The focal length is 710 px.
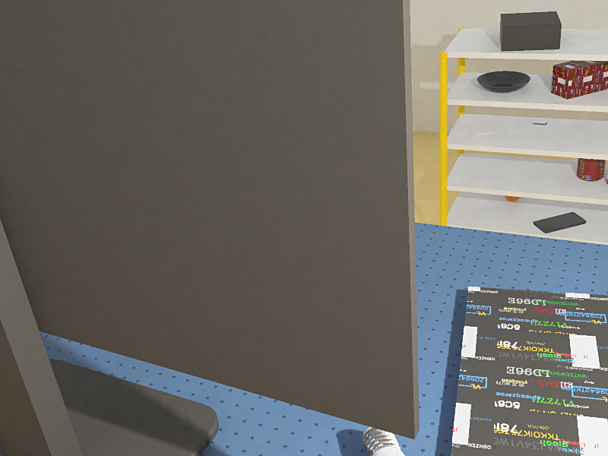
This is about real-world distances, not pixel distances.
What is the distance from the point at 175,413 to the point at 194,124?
33.6 centimetres

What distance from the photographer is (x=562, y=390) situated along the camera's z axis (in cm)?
58.3

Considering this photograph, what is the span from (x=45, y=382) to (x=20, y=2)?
282 millimetres

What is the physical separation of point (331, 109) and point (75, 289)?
0.798 feet

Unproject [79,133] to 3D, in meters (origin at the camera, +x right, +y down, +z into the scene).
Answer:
(-0.125, -0.052, 0.395)

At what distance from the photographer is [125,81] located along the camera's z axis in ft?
1.19

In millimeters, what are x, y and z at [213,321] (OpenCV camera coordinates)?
(-53, 55, 420)

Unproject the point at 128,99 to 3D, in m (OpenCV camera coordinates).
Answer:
(-0.090, -0.066, 0.366)

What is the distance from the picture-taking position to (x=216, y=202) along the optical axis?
0.37 m

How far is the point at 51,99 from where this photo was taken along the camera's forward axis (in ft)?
1.29

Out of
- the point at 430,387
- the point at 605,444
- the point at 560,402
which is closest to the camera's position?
the point at 605,444

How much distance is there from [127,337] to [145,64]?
19.6 cm

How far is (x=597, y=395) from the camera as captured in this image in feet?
1.88

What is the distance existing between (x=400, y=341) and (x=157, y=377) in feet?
1.21

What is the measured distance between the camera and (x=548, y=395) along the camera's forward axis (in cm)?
57.9

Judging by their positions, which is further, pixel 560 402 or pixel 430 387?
pixel 430 387

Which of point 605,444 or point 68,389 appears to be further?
point 68,389

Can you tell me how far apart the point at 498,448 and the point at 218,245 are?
0.950 ft

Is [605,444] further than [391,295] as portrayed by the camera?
Yes

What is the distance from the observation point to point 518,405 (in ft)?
1.88

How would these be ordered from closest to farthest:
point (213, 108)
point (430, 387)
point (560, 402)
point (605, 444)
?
point (213, 108) < point (605, 444) < point (560, 402) < point (430, 387)

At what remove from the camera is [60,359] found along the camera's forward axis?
0.71 m

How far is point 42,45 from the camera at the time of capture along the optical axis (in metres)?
0.38
